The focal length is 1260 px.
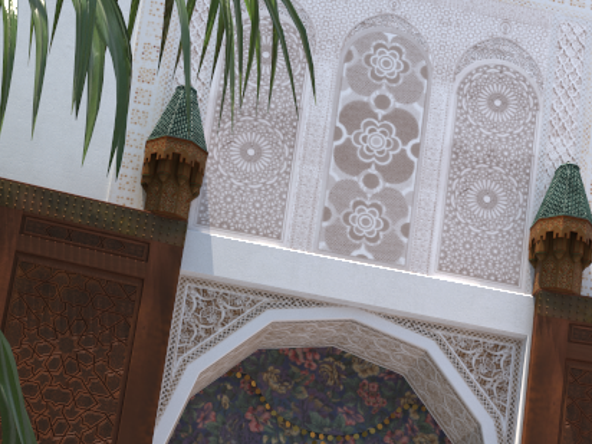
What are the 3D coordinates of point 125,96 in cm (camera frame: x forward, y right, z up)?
(247, -32, 23)

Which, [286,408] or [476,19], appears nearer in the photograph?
[286,408]

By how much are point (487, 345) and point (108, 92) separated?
1.39 m

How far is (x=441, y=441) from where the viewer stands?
4058 millimetres

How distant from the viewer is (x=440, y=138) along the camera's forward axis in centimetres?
415

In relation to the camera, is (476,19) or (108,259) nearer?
(108,259)

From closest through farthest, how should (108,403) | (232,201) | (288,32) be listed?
(108,403) < (232,201) < (288,32)

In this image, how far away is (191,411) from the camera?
3.93 meters

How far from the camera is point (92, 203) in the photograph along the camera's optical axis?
12.3 feet

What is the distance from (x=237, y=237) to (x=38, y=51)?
1605 mm

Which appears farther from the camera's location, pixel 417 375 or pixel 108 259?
pixel 417 375

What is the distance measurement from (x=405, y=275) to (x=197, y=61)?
93 cm

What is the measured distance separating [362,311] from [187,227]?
58 cm

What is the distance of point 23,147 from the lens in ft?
12.7

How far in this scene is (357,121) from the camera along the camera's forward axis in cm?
412

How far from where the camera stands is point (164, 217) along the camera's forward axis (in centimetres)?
378

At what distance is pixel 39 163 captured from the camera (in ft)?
12.7

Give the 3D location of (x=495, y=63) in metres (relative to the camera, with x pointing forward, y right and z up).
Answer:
(4.29, 0.63, 0.48)

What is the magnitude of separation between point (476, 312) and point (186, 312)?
0.89 metres

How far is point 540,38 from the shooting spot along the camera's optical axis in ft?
14.3

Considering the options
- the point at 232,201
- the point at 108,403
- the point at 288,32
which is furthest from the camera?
the point at 288,32

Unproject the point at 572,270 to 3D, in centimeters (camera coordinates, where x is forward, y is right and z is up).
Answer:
(394, 83, -15)

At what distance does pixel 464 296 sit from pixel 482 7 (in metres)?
0.99
